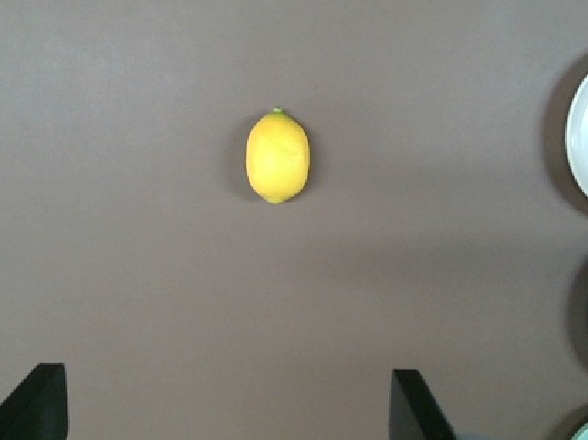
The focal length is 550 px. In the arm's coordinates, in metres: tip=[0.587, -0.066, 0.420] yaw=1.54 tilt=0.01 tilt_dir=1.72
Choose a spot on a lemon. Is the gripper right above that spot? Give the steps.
Lemon: pixel (277, 161)
Going straight down, the gripper lands at: (251, 212)
Error right in the picture ≈ 0.026 m
Error up in the picture ≈ 0.056 m
Picture right, in the arm's axes = (cos(yaw), sin(yaw)) = (cos(1.54), sin(1.54)) = (0.031, 1.000)
Picture up, in the arm's axes = (-sin(yaw), cos(yaw)) = (-1.000, 0.031)
Move = error right × picture right + error up × picture up = 0.026 × (0.031, 1.000) + 0.056 × (-1.000, 0.031) = (-0.055, 0.028) m
Goal = tip + move = (0.587, -0.066) + (-0.055, 0.028) = (0.532, -0.038) m
Distance to move = √((-0.055)² + 0.028²) = 0.062 m
Lined up (within 0.02 m)? 0.062 ≥ 0.02, so no
